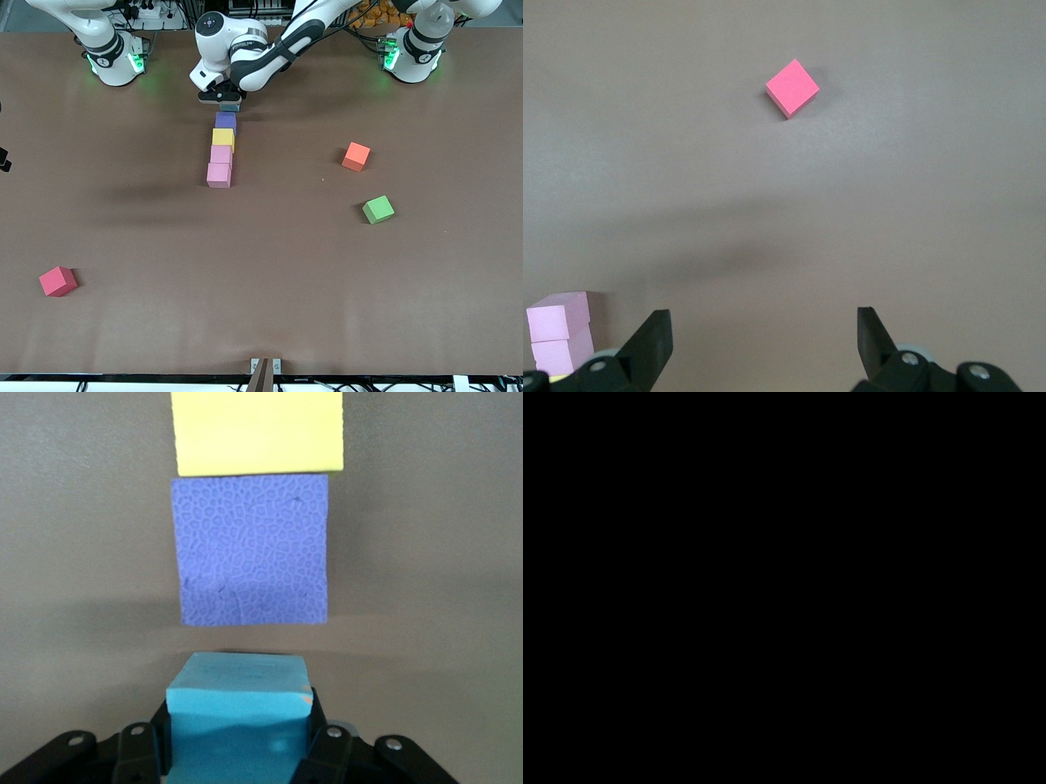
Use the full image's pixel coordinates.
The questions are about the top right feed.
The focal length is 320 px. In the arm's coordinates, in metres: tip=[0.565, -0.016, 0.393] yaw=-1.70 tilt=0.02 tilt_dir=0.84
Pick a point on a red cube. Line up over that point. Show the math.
Red cube: at (792, 87)
Where the gripper would land: (782, 208)
Offset right in the image ≈ 0.018 m
Offset up in the image ≈ 0.191 m
Image right, in the arm's axes = (cos(yaw), sin(yaw)) = (cos(-1.70), sin(-1.70)) = (-0.129, -0.992)
Image up, in the arm's axes = (-sin(yaw), cos(yaw)) = (0.992, -0.129)
Move = offset right · image right + offset up · image up = 0.018 · (-0.129, -0.992) + 0.191 · (0.992, -0.129) = (0.187, -0.042) m
Target = tip + move = (0.565, -0.016) + (0.187, -0.042) = (0.752, -0.058) m
Length of the move = √(0.187² + (-0.042)²) = 0.192 m
Lined up to begin with (within 0.02 m)? 0.192 ≥ 0.02, so no
